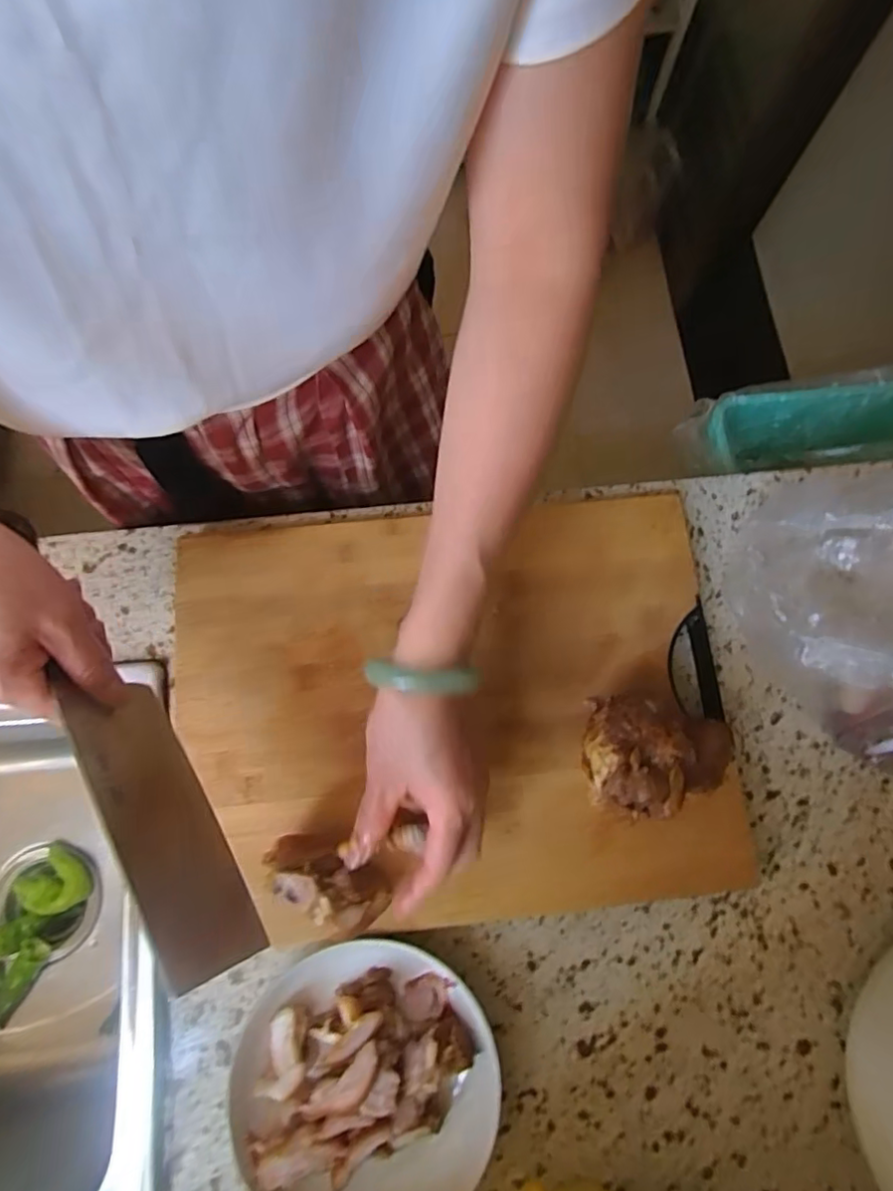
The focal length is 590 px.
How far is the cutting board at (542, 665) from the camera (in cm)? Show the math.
Endpoints: (170, 665), (696, 608)
Actual size ≈ 39.1 cm
Apparent size = √((696 - 170)² + (665 - 608)²) = 529 px
Distance from the camera = focal length × actual size / apparent size = 590 × 39.1 / 529 = 43.6 cm
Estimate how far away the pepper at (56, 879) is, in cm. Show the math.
Endpoints: (21, 911), (82, 855)
Actual size ≈ 8.5 cm
Apparent size = √((82 - 21)² + (911 - 855)²) = 83 px
Distance from the camera = focal length × actual size / apparent size = 590 × 8.5 / 83 = 60.4 cm
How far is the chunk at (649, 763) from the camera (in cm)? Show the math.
Endpoints: (582, 754), (733, 754)
Actual size ≈ 10.0 cm
Apparent size = 733 - 582 = 151 px
Distance from the camera = focal length × actual size / apparent size = 590 × 10.0 / 151 = 39.1 cm
